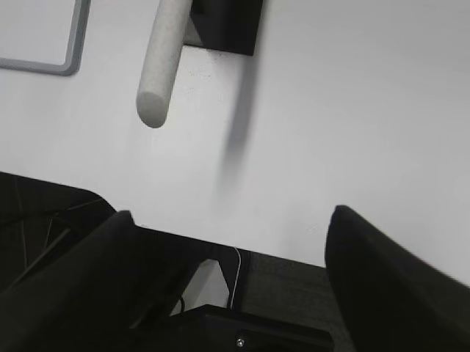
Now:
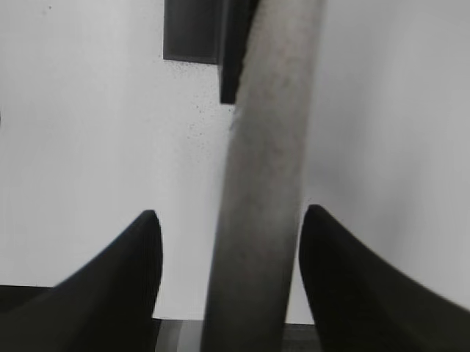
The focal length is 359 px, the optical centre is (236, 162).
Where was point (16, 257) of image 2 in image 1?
[58, 160]
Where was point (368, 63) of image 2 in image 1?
[295, 50]
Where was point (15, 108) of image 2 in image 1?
[87, 60]
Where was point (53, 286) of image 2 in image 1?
[75, 186]
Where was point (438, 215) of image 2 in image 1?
[354, 163]
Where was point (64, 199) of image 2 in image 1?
[99, 121]
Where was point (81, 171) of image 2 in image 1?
[114, 102]
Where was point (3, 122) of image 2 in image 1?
[78, 68]
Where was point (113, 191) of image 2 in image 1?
[130, 119]
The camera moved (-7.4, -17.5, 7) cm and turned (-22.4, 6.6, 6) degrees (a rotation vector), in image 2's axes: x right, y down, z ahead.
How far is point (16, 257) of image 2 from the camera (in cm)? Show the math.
Match in image 1: (58, 160)
Lens distortion: small
Without the rotation = (58, 160) rotated by (22.4, -6.6, -6) degrees = (-21, 31)
Shift in y = 31 - 257 = -226 px
Pixels from centre = 31 - 162 = -131 px
Depth = (focal length * move down - pixels from centre * move ahead) / shift = (359 * (-17.5) - (-131) * 7) / (-226) = (-6282.5 - (-917)) / (-226) = -5365.5 / (-226) = 23.7 cm
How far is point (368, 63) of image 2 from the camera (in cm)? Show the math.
Match in image 1: (295, 50)
Lens distortion: small
Without the rotation = (295, 50) rotated by (22.4, -6.6, -6) degrees = (238, -139)
Shift in y = -139 - 63 = -202 px
Pixels from centre = -139 - 162 = -301 px
Depth = (focal length * move down - pixels from centre * move ahead) / shift = (359 * (-17.5) - (-301) * 7) / (-202) = (-6282.5 - (-2107)) / (-202) = -4175.5 / (-202) = 20.7 cm
